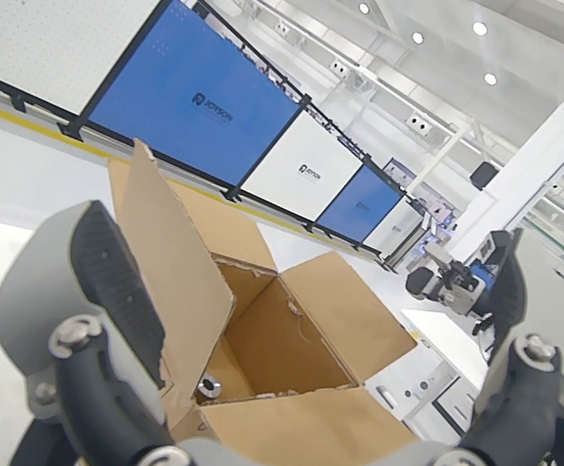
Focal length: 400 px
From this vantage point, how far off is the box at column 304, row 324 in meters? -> 0.64
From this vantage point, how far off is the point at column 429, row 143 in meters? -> 8.54
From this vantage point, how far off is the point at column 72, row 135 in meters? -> 2.54
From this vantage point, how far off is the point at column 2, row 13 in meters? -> 1.96
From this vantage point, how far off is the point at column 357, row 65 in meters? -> 8.54
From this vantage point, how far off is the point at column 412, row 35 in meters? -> 8.81
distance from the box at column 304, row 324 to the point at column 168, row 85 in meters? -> 2.53
